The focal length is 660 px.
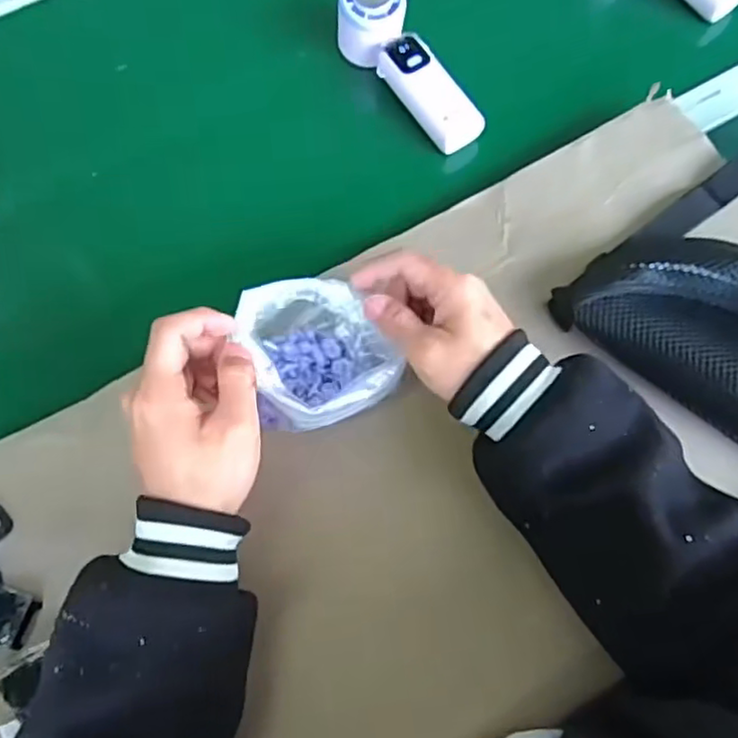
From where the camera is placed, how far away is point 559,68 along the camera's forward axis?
89.7 cm

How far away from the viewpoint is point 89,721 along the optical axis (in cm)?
31.8

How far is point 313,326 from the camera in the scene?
46.0 centimetres

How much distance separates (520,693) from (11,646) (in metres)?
0.314

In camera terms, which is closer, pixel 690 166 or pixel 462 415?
pixel 462 415

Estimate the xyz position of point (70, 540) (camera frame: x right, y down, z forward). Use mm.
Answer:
(-206, 118, 451)

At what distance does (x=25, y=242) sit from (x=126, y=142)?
14.5 cm

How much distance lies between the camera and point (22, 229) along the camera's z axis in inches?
24.94

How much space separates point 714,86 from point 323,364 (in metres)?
0.431

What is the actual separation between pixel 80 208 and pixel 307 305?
36.7cm

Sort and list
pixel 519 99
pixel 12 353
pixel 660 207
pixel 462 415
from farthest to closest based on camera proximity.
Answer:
pixel 519 99 > pixel 12 353 > pixel 660 207 > pixel 462 415

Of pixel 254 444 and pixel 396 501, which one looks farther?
pixel 396 501

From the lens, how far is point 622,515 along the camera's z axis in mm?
367

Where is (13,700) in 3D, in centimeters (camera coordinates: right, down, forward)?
(-20.6, 19.2, 37.8)

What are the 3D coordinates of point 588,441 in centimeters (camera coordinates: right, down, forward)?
(12.3, 4.1, 37.2)

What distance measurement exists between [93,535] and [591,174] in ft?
1.521

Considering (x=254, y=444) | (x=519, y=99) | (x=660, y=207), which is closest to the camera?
(x=254, y=444)

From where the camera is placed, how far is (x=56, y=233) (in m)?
0.656

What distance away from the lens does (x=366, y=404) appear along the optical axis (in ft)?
1.365

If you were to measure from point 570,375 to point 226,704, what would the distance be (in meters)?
0.269

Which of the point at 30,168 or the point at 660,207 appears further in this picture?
the point at 30,168

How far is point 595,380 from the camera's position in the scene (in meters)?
0.387

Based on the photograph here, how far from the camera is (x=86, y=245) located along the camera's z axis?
678mm
